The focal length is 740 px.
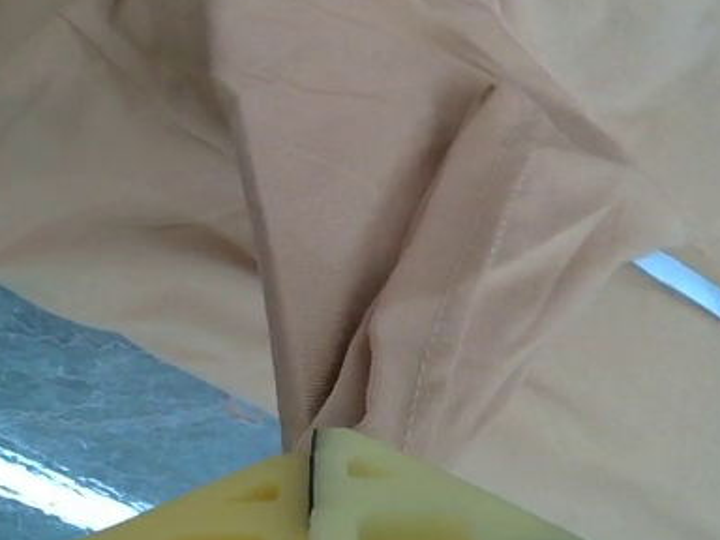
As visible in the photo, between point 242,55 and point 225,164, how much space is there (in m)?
0.03

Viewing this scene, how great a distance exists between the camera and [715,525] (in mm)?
294

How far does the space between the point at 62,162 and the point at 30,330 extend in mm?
47

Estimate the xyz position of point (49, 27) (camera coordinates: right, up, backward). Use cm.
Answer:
(-8.3, 6.5, -18.6)

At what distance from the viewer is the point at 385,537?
0.233ft

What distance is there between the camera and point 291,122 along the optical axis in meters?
0.20

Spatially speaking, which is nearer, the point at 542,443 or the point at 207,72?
the point at 207,72

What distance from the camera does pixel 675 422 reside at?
0.28m

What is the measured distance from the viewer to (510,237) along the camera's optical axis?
0.748 feet

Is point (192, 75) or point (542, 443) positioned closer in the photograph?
point (192, 75)

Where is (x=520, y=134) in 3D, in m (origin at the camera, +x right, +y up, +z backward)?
(0.050, 0.043, -0.232)

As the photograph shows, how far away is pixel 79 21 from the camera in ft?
0.62

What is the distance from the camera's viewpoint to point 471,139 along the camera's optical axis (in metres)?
0.23

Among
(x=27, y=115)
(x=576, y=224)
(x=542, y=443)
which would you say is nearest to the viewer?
(x=27, y=115)

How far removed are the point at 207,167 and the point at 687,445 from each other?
0.667ft

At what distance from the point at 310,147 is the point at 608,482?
164 millimetres

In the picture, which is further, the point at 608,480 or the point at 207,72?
the point at 608,480

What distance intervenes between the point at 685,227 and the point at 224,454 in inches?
6.86

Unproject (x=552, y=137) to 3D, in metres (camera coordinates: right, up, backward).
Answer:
(0.061, 0.042, -0.237)

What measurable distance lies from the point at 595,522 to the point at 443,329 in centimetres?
10.7

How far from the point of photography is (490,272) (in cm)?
22.5

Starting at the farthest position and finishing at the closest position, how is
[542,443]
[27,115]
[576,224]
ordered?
[542,443] > [576,224] > [27,115]

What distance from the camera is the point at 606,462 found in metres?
0.27
